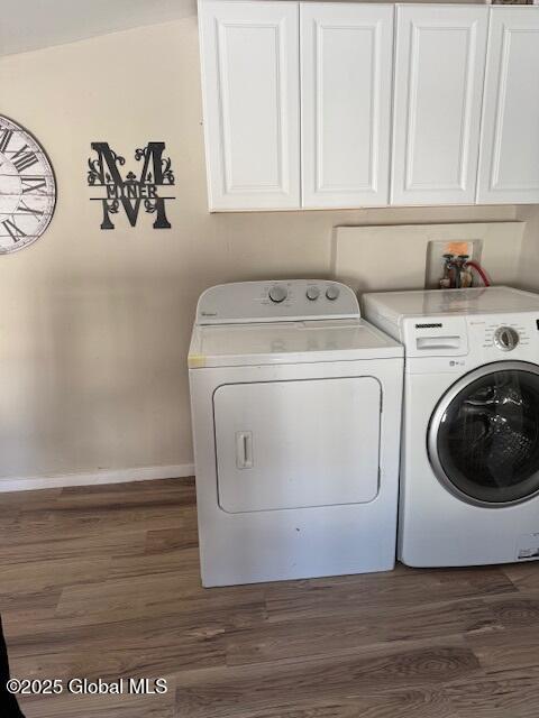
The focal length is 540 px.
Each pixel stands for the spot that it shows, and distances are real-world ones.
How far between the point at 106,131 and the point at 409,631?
2.25m

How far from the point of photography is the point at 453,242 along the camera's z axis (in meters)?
2.56

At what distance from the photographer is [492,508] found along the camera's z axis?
1.98 metres

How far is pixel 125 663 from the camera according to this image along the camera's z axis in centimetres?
162

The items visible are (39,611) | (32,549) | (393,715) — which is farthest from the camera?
(32,549)

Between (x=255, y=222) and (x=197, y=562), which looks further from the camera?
(x=255, y=222)

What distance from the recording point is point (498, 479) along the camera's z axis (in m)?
1.97

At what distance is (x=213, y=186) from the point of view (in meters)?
2.11

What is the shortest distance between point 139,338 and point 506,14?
6.62 feet

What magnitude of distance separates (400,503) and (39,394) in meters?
1.70

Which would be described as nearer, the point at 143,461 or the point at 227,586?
the point at 227,586

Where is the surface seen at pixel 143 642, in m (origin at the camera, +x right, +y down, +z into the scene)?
(-0.40, 0.90, 1.70)

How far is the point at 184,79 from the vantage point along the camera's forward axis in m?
2.28

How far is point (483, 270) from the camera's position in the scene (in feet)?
8.48

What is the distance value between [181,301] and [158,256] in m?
0.23

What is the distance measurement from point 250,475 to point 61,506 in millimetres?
1116

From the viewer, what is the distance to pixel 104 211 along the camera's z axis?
93.0 inches

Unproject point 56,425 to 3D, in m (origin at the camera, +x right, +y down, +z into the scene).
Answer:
(-1.02, 0.32, 2.57)

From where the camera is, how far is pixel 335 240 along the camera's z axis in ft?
8.20

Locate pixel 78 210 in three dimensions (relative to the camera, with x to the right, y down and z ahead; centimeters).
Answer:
(-84, -65, 235)

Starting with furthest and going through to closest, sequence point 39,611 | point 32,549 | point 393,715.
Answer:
point 32,549 → point 39,611 → point 393,715

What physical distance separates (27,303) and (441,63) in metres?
2.00

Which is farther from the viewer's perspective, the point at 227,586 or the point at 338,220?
the point at 338,220
